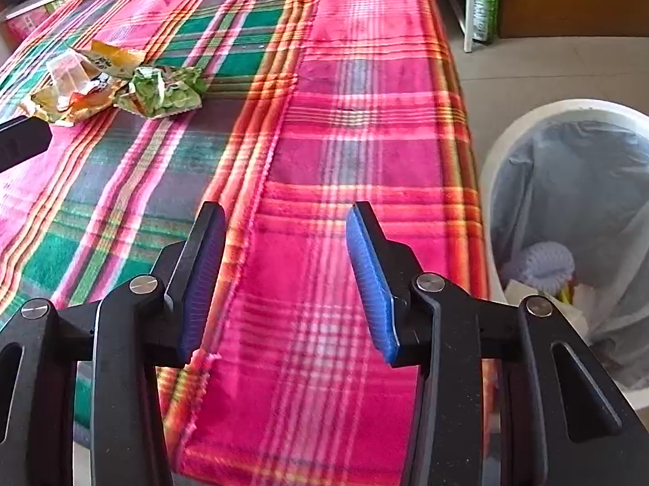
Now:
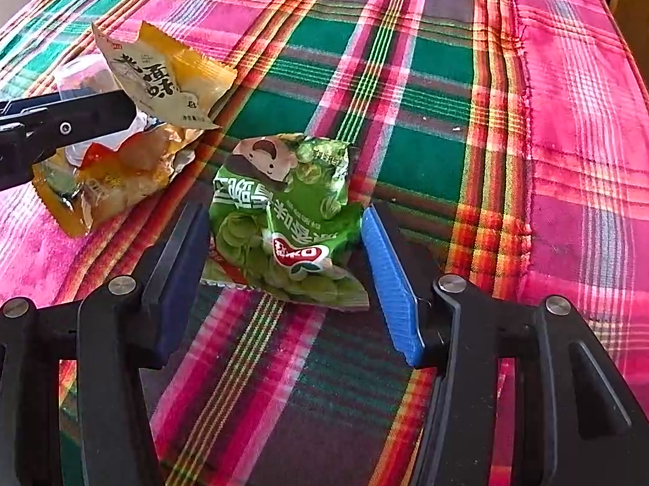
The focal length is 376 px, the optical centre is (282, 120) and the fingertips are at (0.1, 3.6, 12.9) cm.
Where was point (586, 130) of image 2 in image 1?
[352, 26]
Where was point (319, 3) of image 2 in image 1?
[196, 10]
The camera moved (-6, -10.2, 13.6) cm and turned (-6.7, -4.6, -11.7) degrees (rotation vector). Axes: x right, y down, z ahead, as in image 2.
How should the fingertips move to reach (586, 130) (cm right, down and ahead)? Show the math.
Match in image 1: (352, 26)
Lens distortion: too large to triangulate
Depth by eye ≈ 15.0 cm
Right of the camera ≈ 16.0 cm
Down from the camera ≈ 0.5 cm
From the fingertips = (right, down, depth) − fingertips = (16.0, 0.5, 15.0) − (0.1, 3.6, 12.9) = (15.9, -3.1, 2.1) cm
Between the fingers? no
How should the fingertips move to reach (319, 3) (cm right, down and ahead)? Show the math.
Match in image 1: (196, 10)
Lens distortion: too large to triangulate
Depth by eye ≈ 25.5 cm
Right of the camera ≈ 2.6 cm
Down from the camera ≈ -8.3 cm
From the fingertips = (right, down, depth) − fingertips = (2.6, -8.3, 25.5) − (0.1, 3.6, 12.9) = (2.5, -11.9, 12.6) cm
Between the fingers? no
